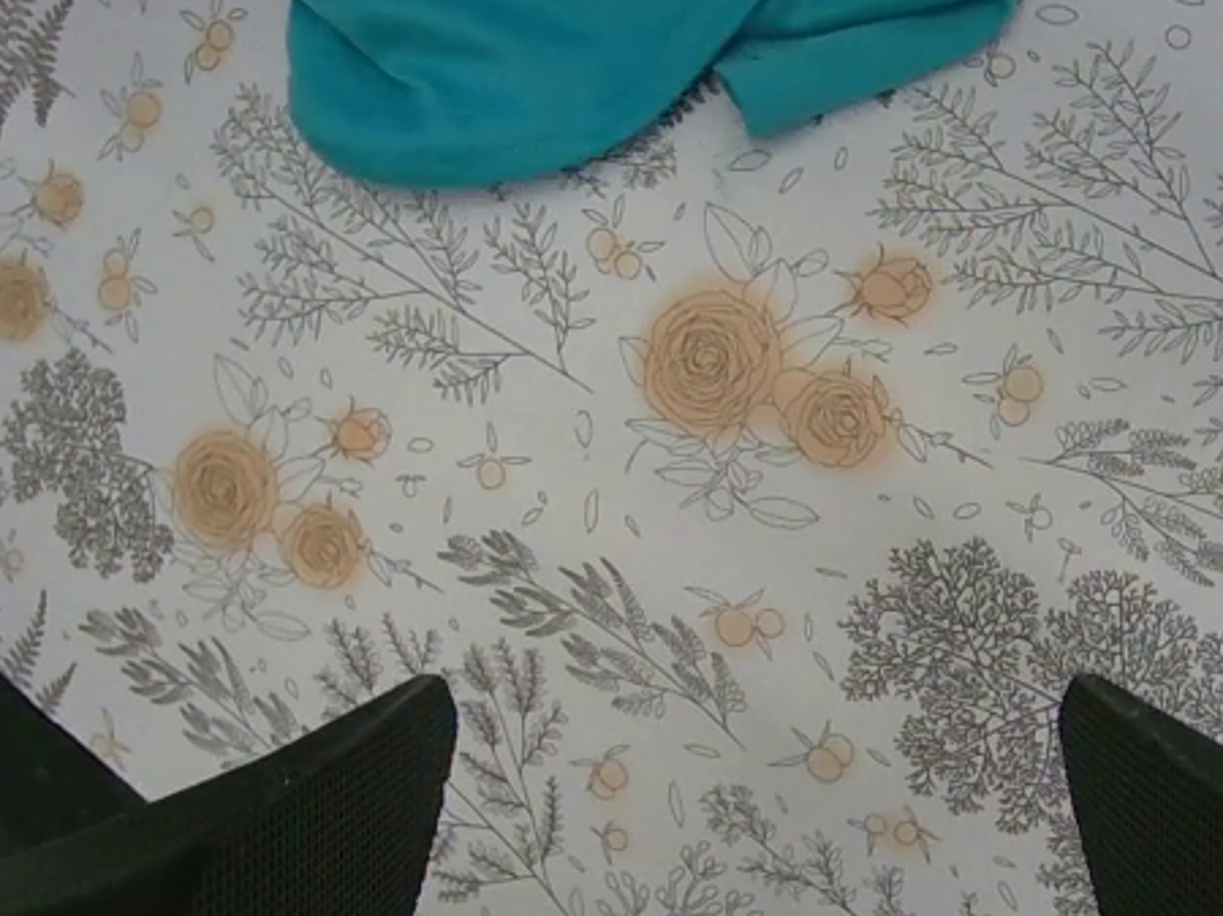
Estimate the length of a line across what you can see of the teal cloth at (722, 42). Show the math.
True size ≈ 20.2 cm
Edges: (289, 42), (985, 42)
Apparent size = 985 − 289 = 696 px
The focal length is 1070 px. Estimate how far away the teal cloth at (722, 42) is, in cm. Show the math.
Depth = focal length × true size ÷ apparent size = 1070 × 20.2 ÷ 696 = 31.1 cm
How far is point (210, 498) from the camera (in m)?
0.353
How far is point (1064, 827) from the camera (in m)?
0.296
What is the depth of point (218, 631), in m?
0.355
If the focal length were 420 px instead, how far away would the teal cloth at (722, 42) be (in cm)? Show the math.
Depth = focal length × true size ÷ apparent size = 420 × 20.2 ÷ 696 = 12.2 cm
